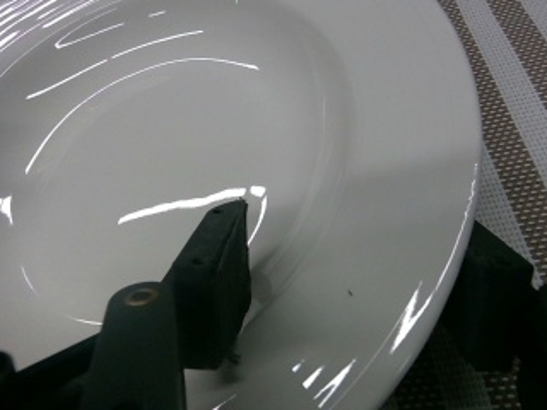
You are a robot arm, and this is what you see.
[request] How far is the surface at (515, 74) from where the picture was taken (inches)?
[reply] Maybe 5.0 inches.
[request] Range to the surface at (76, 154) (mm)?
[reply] Somewhere near 166 millimeters.
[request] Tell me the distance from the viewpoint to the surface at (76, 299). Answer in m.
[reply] 0.120 meters, roughly.
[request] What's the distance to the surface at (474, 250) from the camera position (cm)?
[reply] Somewhere near 6.7 centimeters.
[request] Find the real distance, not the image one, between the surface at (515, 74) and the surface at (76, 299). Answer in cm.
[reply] Just about 16.7 centimeters.
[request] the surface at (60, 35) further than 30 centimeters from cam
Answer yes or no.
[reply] no
